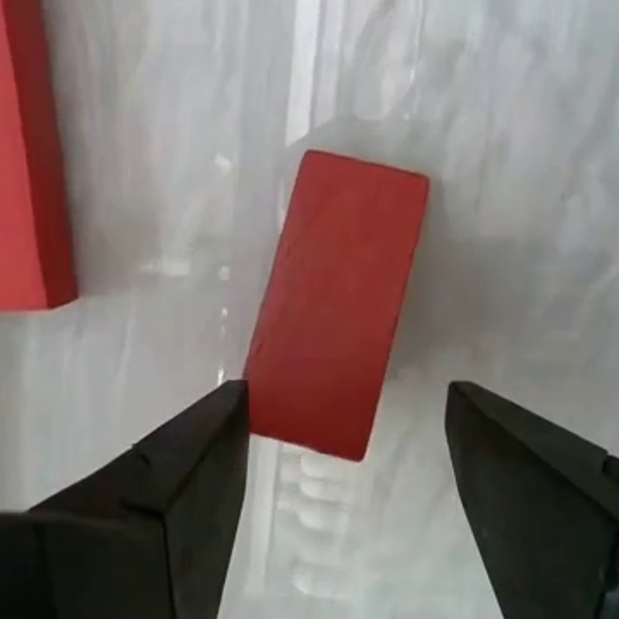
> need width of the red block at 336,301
28 millimetres.
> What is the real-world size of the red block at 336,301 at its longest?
59 millimetres.
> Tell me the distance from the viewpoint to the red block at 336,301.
114 millimetres.
